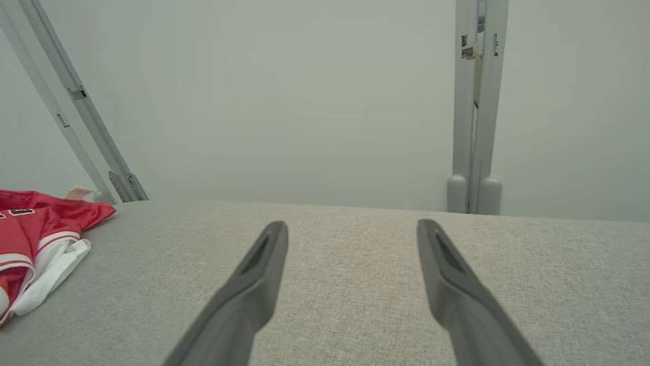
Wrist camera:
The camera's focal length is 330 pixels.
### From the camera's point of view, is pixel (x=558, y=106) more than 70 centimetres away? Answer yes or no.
No.

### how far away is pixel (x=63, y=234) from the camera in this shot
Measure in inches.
Approx. 16.2 inches.

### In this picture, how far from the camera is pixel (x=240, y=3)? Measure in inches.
Approx. 26.2 inches.

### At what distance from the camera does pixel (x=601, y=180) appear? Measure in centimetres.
Approx. 56.3 centimetres.

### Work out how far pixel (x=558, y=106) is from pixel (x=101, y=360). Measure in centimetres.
Approx. 69.6 centimetres.

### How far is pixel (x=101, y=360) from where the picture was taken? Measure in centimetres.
Approx. 25.9 centimetres.

